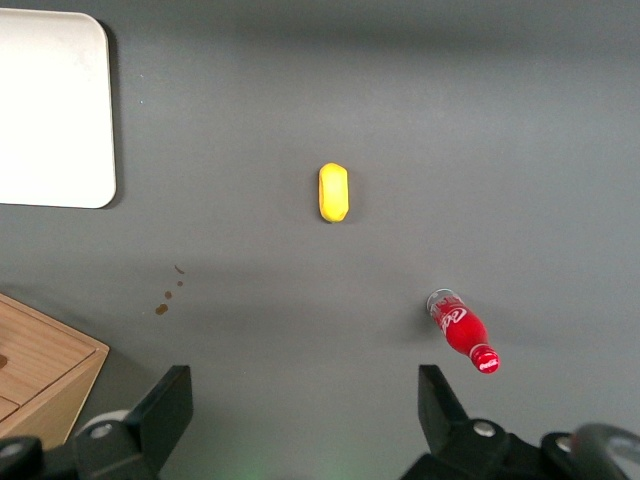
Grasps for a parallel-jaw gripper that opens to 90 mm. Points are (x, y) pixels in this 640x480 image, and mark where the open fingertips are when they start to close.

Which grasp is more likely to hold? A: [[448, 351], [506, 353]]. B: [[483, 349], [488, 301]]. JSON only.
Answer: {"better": "A", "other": "finger_hits_object"}

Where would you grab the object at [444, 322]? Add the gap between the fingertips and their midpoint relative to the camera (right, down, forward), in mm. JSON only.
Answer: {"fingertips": [[458, 358], [491, 333]], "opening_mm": 50, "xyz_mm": [179, 126, 456]}

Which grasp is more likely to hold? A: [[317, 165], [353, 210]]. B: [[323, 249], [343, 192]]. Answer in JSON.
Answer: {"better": "A", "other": "finger_hits_object"}

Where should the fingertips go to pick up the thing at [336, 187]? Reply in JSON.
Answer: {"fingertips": [[312, 192], [353, 191]]}

